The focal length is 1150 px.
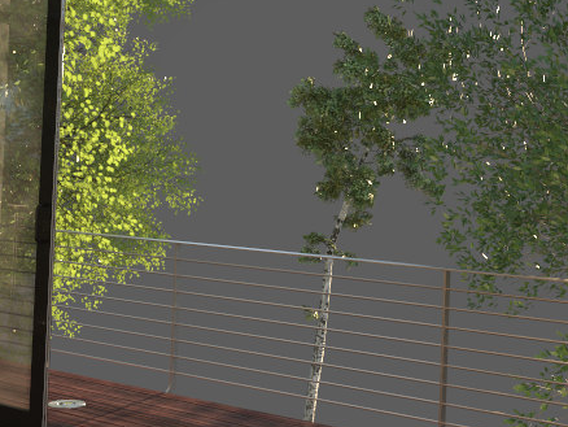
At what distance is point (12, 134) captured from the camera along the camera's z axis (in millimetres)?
5223

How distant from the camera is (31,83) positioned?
16.8 ft

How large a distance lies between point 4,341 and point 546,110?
4.81 metres

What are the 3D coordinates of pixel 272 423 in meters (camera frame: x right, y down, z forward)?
(-0.04, 0.96, 5.39)

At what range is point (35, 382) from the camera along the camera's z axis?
16.8 feet

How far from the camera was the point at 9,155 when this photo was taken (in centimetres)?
523

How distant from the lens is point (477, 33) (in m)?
10.7

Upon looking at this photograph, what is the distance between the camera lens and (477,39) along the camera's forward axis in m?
11.1

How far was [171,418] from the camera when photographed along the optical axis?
216 inches

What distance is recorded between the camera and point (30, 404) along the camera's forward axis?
202 inches

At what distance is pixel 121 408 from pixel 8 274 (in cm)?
91

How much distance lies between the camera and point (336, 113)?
76.5 feet

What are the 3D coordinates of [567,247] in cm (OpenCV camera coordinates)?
(269, 33, 1073)

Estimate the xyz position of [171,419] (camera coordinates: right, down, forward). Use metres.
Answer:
(-0.50, 0.94, 5.46)
